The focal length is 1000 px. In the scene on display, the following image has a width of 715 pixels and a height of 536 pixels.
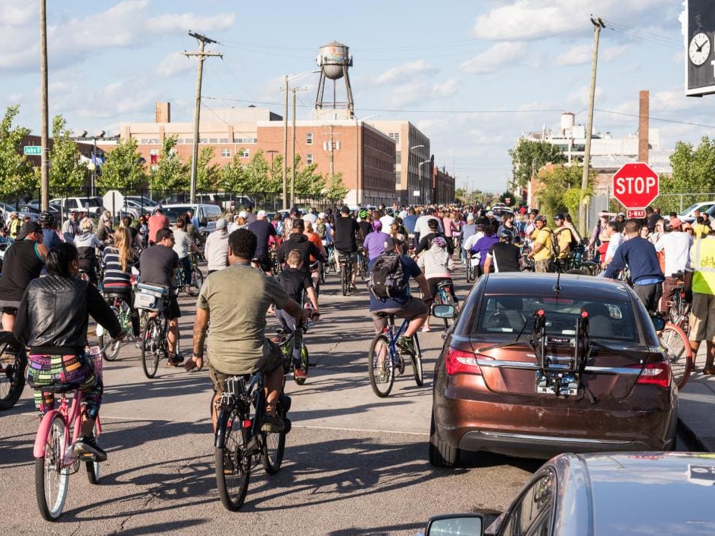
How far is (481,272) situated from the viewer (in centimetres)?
2033

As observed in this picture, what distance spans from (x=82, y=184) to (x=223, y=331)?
58.0 meters

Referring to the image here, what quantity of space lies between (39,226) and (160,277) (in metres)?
1.71

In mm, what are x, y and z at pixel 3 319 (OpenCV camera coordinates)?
(-4191, 606, 11675)

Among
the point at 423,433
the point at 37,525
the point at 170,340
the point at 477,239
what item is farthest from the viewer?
the point at 477,239

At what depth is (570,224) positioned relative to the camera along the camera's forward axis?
22588mm

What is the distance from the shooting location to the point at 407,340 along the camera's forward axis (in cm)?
1151

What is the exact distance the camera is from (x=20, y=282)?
1125 centimetres

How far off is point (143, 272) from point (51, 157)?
48881 millimetres

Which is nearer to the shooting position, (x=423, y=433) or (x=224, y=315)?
(x=224, y=315)

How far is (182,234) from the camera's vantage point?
1969 cm

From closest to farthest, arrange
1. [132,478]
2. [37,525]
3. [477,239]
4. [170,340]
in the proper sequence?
[37,525] → [132,478] → [170,340] → [477,239]

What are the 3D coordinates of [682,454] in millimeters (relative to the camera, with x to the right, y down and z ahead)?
(952, 548, 2954)

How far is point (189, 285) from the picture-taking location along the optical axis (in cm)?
2242

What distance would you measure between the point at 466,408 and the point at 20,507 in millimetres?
3137

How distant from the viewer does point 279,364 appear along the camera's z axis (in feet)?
23.7

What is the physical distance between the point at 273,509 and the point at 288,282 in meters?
5.78

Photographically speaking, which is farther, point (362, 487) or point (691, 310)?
point (691, 310)

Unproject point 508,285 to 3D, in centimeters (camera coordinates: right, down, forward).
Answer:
(119, 14, 789)

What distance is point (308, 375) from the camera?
1239cm

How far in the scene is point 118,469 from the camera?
7.75 m

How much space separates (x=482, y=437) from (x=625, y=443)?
976 millimetres

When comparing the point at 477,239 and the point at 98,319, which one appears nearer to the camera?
the point at 98,319
